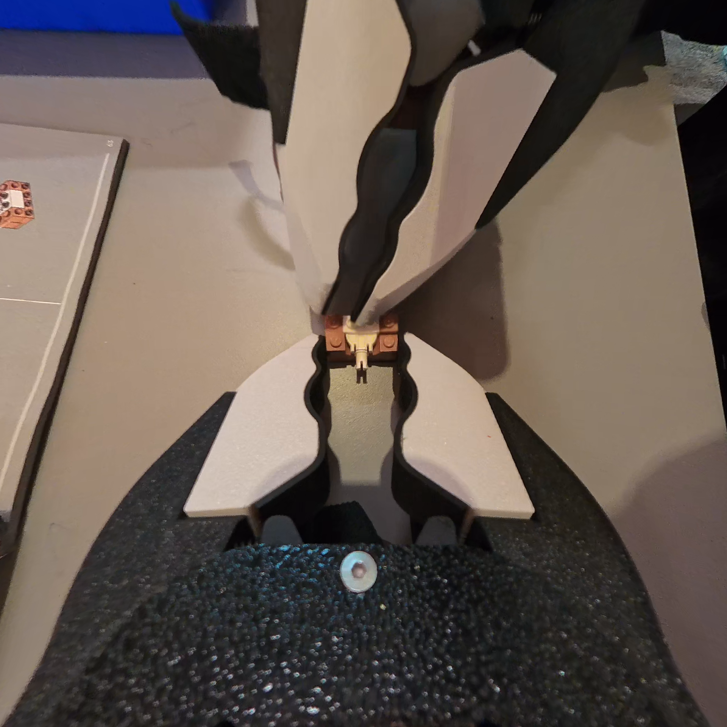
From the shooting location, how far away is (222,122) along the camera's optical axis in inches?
6.73

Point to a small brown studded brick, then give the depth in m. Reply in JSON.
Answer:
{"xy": [334, 343], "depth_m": 0.128}

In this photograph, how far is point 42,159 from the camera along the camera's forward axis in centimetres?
15.4

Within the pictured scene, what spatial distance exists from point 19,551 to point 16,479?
0.092ft

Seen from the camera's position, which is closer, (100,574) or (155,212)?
(100,574)

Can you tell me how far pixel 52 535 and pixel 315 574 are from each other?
142 millimetres

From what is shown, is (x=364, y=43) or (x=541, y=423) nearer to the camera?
(x=364, y=43)

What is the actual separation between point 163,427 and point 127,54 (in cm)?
21.5

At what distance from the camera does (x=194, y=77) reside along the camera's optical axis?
176 mm

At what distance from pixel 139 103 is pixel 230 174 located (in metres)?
0.07

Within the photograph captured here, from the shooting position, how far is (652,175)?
18.8cm

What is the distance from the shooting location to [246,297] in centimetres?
15.0

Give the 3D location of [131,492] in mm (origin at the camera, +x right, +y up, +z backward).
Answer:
(-49, -27, -65)

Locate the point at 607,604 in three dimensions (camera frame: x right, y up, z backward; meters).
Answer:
(0.039, -0.038, -0.049)

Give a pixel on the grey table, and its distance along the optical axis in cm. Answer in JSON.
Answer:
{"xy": [177, 314], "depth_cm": 14.6}

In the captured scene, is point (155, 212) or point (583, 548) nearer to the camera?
point (583, 548)

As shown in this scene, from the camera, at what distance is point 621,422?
15.2 centimetres

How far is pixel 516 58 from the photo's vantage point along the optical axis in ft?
0.26

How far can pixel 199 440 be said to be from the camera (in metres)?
0.08
